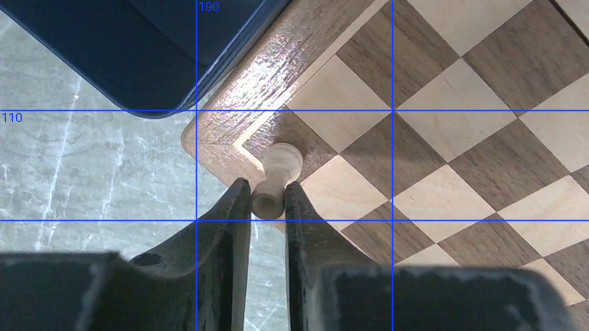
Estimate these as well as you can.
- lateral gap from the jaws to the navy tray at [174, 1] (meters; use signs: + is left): 0.04
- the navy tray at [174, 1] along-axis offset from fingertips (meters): 0.07
